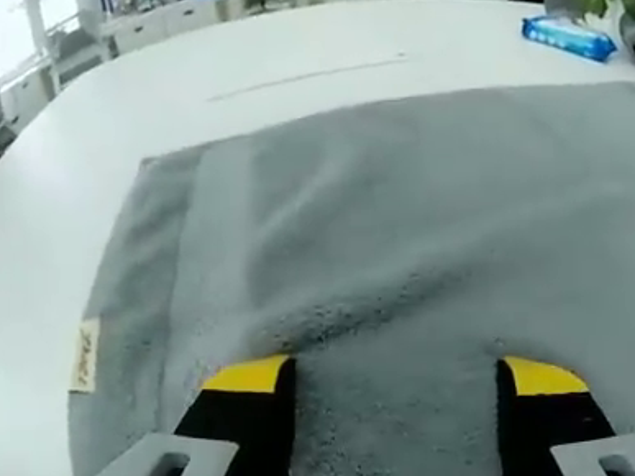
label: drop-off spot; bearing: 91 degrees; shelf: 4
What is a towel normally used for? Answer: It is used for drying things.
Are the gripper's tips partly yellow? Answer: Yes, yellow and black.
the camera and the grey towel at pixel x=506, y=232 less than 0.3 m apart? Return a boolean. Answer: true
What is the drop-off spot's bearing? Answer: The drop-off spot's bearing is 91 degrees.
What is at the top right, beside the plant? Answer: A blue plastic packet.
